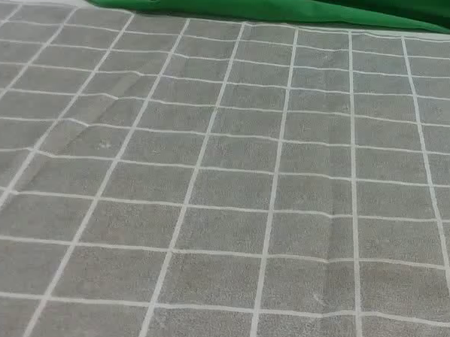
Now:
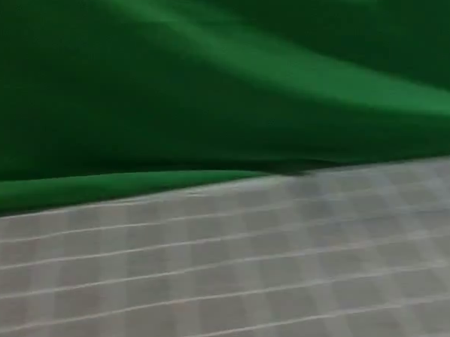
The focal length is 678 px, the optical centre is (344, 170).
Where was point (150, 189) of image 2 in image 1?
[332, 22]
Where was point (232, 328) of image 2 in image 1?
[397, 148]
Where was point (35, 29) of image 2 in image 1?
out of view
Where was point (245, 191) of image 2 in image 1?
[424, 42]
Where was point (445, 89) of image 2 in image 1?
out of view
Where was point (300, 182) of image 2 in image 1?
out of view
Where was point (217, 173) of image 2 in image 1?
[399, 19]
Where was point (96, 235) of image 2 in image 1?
[277, 49]
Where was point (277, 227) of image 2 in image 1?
out of view
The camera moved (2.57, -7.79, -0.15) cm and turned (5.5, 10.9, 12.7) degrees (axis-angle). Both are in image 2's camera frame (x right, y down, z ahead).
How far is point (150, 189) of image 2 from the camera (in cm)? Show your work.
In image 1: (332, 22)
Lens distortion: small
Corrected for the turn = (332, 22) rotated by (-5.5, -10.9, -12.7) degrees = (177, 106)
Parallax in y = 106 - 189 = -83 px
Pixels from centre = 106 - 170 = -64 px
Depth = (focal length · move down - pixels from centre · move ahead) / parallax = (678 · (-7.79) - (-64) · (-0.15)) / (-83) = (-5281.62 - 9.6) / (-83) = -5291.22 / (-83) = 63.7 cm
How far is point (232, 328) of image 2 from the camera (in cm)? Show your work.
In image 1: (397, 148)
Lens distortion: small
Corrected for the turn = (397, 148) rotated by (-5.5, -10.9, -12.7) degrees = (270, 216)
Parallax in y = 216 - 328 = -112 px
Pixels from centre = 216 - 170 = 46 px
Depth = (focal length · move down - pixels from centre · move ahead) / parallax = (678 · (-7.79) - 46 · (-0.15)) / (-112) = (-5281.62 - (-6.9)) / (-112) = -5274.72 / (-112) = 47.1 cm
